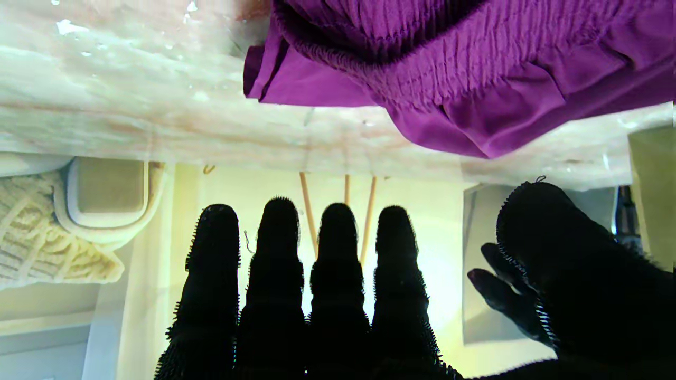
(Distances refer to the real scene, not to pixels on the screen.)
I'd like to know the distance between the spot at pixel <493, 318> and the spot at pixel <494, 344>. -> About 0.064 meters
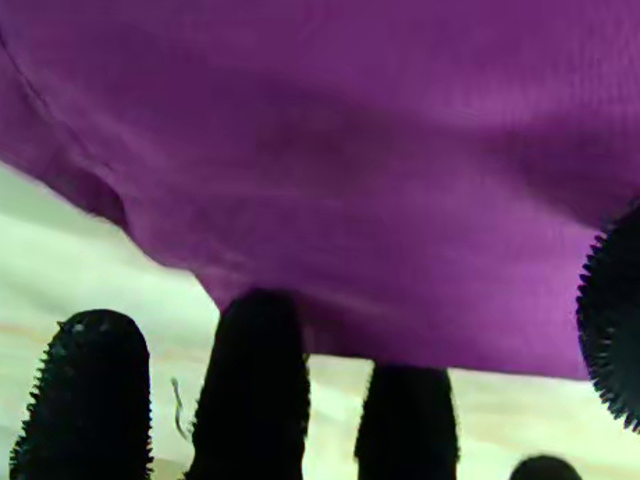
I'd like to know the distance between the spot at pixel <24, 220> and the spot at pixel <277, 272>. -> About 0.052 meters
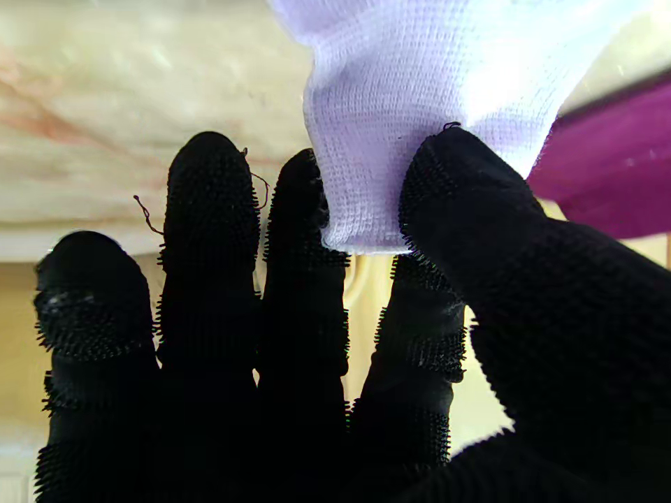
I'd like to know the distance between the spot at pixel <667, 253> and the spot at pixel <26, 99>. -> About 0.608 meters
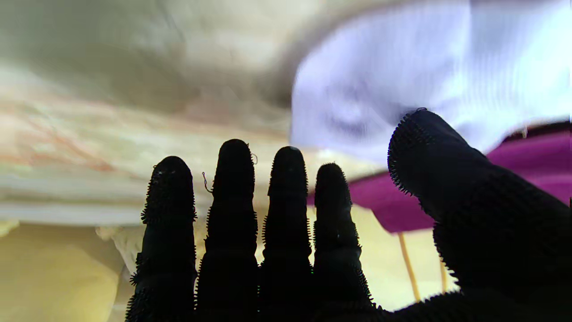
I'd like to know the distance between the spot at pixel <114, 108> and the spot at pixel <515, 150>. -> About 0.220 meters
